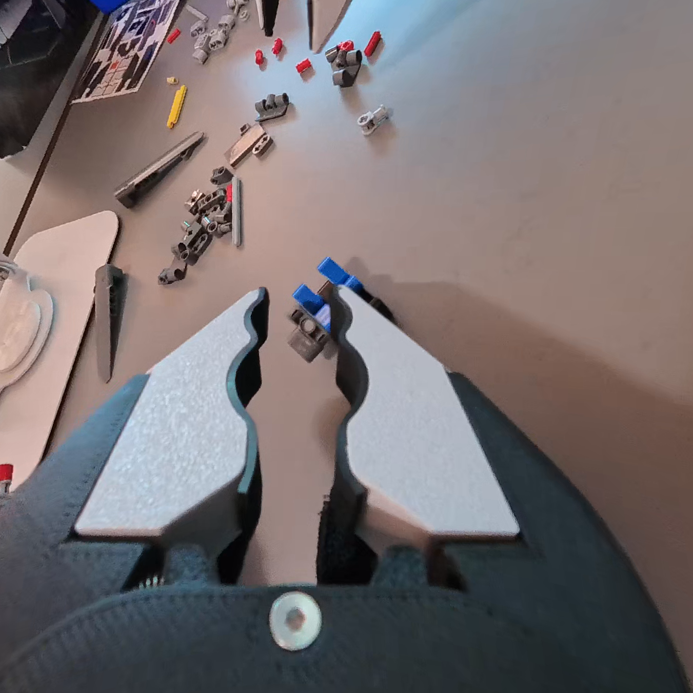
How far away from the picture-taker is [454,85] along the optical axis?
0.702 feet

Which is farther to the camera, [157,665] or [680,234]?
[680,234]

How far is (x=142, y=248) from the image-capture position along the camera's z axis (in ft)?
0.953

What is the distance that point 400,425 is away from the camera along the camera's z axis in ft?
0.272

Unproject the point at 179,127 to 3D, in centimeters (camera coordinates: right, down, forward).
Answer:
(-14.1, -18.4, 32.4)

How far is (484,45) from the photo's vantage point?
0.703ft

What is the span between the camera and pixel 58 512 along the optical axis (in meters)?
0.061

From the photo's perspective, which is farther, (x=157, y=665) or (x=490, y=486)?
(x=490, y=486)

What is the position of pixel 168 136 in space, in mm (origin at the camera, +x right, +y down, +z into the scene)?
(-153, -180, 328)

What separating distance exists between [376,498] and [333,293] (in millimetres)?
73

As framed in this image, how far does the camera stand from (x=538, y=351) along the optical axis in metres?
0.158

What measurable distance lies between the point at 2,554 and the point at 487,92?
0.243 m

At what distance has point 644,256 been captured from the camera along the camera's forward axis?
154mm

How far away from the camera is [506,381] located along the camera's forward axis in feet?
0.521

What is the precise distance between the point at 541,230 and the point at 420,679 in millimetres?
164

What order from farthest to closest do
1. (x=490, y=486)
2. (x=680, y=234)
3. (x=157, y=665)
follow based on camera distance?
(x=680, y=234) > (x=490, y=486) > (x=157, y=665)

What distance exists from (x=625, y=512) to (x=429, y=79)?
0.704 ft

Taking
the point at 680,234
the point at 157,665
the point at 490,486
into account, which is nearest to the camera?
the point at 157,665

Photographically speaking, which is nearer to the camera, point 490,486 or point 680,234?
point 490,486

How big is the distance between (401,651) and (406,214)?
182mm

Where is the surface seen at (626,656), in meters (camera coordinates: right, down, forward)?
(0.033, 0.037, 0.055)

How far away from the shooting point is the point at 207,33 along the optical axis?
351mm

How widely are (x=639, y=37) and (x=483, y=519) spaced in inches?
8.42
